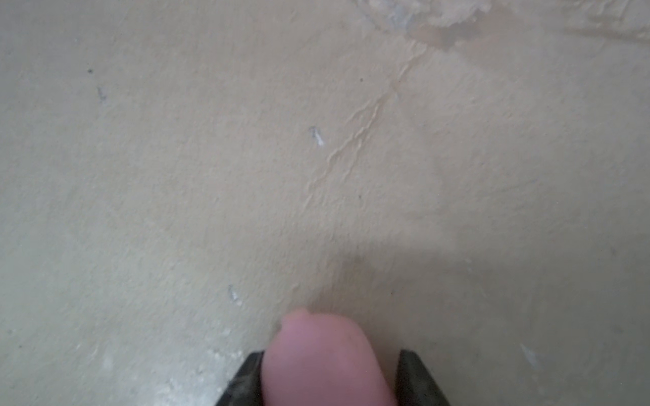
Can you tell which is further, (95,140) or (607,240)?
(95,140)

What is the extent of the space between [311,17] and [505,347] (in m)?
0.11

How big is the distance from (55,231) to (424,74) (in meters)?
0.13

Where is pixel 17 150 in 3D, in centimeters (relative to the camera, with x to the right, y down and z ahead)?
(-10.8, -1.8, 12.2)

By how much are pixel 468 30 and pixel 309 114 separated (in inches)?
2.30

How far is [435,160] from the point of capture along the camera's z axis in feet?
0.35

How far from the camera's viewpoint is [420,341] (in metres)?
0.10

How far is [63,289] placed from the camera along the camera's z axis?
4.52 inches

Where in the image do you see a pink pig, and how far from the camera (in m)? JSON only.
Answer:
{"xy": [325, 399], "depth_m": 0.083}

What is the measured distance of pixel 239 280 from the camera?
0.11 m

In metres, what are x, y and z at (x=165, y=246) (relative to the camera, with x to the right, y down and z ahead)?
(-0.051, 0.013, 0.112)

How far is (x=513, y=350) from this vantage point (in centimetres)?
9.8

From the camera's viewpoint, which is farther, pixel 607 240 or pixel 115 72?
pixel 115 72

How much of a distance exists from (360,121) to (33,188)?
0.374ft

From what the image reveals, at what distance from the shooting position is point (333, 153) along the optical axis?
0.359 feet

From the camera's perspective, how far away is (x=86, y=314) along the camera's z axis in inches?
4.46

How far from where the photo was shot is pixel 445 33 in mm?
109
